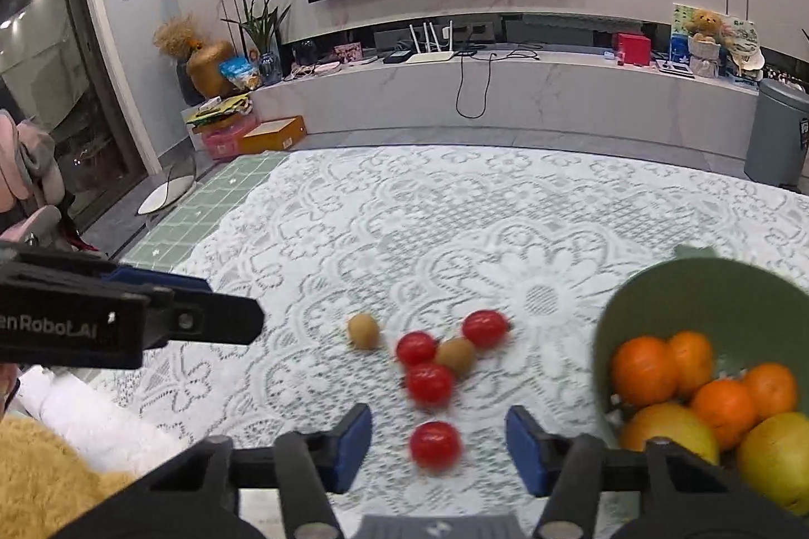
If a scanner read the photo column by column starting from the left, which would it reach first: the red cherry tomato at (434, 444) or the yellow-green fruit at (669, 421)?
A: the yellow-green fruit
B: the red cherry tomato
B
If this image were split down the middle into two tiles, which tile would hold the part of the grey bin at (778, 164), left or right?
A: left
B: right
B
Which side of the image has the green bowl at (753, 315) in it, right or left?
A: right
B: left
A
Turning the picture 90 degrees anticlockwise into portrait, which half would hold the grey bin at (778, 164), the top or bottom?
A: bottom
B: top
B
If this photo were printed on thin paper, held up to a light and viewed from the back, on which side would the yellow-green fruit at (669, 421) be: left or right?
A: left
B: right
A
